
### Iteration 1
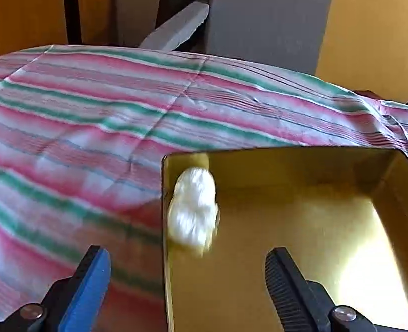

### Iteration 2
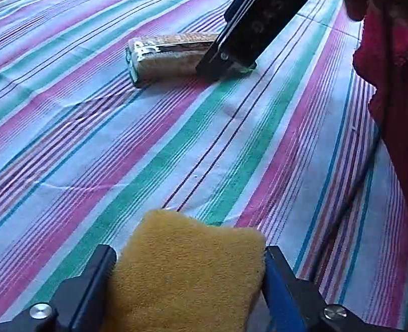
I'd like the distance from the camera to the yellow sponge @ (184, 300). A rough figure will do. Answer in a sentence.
The yellow sponge @ (184, 300) is at a depth of 102 mm.
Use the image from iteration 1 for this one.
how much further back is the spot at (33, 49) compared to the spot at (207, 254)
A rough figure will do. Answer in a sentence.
How much farther the spot at (33, 49) is than the spot at (207, 254) from the camera: 305 mm.
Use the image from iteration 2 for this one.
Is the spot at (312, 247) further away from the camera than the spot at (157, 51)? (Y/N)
N
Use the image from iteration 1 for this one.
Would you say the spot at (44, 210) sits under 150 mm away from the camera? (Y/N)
N
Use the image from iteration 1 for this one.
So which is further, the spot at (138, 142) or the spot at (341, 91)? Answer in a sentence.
For the spot at (138, 142) versus the spot at (341, 91), the deeper object is the spot at (341, 91).
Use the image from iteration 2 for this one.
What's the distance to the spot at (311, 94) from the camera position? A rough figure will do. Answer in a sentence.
Measured from the camera, the spot at (311, 94) is 255 mm away.
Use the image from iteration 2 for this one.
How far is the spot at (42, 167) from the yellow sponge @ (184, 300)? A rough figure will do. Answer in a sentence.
The spot at (42, 167) and the yellow sponge @ (184, 300) are 129 mm apart.
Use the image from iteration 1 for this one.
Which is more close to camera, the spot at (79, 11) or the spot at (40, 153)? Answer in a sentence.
Comparing the spot at (79, 11) and the spot at (40, 153), the smaller distance from the camera belongs to the spot at (40, 153).
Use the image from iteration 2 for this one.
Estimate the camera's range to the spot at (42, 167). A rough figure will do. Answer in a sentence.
The spot at (42, 167) sits 176 mm from the camera.
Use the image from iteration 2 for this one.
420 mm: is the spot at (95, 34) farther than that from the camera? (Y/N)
N
